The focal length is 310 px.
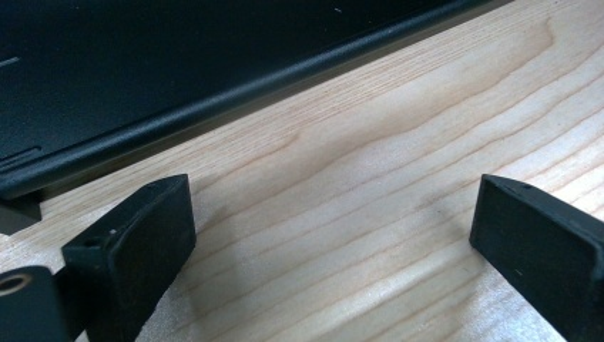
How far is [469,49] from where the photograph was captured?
6.56 inches

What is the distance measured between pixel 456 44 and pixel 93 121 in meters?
0.18

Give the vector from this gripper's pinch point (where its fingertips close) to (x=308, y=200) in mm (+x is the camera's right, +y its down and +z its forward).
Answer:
(-7, 6, 20)

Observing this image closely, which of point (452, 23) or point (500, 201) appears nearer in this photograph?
point (500, 201)

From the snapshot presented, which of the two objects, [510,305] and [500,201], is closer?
[500,201]

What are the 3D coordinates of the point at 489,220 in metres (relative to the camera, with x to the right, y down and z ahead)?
(0.056, 0.015, 0.090)

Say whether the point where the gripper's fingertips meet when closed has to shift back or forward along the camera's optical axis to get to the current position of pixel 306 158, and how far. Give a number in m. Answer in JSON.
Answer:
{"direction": "forward", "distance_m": 0.028}

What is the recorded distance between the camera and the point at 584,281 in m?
0.06

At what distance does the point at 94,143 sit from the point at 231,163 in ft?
0.18

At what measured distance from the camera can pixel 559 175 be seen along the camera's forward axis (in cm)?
13.7

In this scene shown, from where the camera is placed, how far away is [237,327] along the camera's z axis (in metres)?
0.11

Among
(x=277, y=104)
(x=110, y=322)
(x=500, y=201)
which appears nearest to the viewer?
(x=110, y=322)

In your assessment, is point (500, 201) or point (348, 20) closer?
point (500, 201)

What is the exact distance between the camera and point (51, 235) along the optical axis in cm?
12.4

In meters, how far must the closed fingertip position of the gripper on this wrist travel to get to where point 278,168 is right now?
0.03

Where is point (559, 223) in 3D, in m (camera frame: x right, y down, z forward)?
(0.056, 0.011, 0.066)

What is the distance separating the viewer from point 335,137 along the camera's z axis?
0.475ft

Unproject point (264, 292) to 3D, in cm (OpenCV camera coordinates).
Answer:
(-1.4, 4.7, 11.8)

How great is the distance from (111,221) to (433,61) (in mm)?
163

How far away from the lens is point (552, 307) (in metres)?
0.07

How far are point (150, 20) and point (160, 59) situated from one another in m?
0.03

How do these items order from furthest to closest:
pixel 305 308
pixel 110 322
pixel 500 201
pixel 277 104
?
pixel 277 104
pixel 305 308
pixel 500 201
pixel 110 322

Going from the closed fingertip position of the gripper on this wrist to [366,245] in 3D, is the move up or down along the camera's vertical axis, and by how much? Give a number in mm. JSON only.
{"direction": "down", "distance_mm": 24}

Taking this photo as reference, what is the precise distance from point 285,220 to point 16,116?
12.4 centimetres

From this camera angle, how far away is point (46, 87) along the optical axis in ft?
0.46

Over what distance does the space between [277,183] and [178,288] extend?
57 millimetres

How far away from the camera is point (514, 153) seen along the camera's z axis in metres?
0.14
